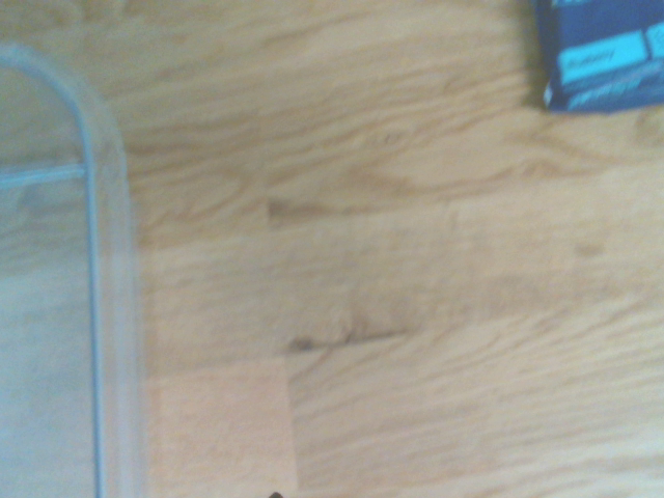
- point x=425, y=363 depth: 269 millimetres
- distance from camera to point x=144, y=328: 278 millimetres
- point x=197, y=342 distance to camera: 276 millimetres
- point x=241, y=434 camera depth: 270 millimetres
- estimated depth of point x=570, y=258: 271 millimetres
- measured depth of point x=301, y=432: 268 millimetres
